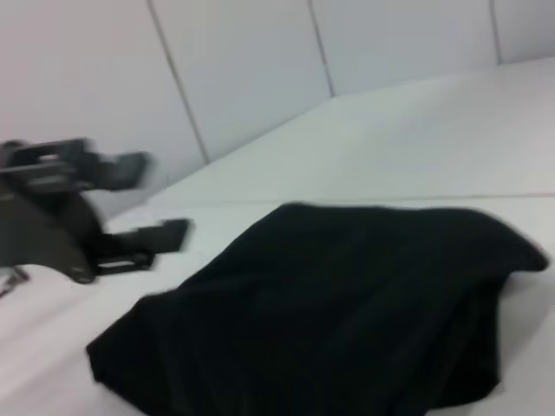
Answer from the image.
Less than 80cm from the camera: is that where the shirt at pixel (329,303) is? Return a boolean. True
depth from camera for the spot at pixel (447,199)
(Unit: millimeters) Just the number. 521
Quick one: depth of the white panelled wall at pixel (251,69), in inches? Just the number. 44.4
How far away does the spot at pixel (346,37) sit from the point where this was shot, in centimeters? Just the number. 117.8
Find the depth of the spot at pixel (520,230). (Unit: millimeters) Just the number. 414
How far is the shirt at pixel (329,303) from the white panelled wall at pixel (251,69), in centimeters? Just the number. 85.1
